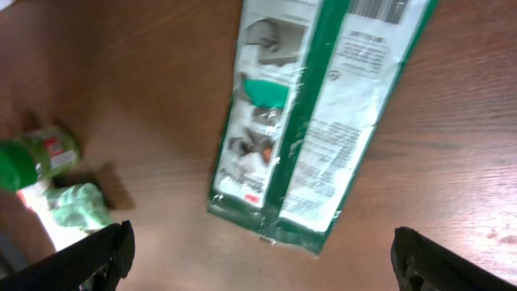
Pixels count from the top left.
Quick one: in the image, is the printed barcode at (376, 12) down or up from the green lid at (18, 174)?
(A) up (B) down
(A) up
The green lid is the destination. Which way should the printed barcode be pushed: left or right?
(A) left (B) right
(A) left
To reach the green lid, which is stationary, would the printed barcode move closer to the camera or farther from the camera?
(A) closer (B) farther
(B) farther
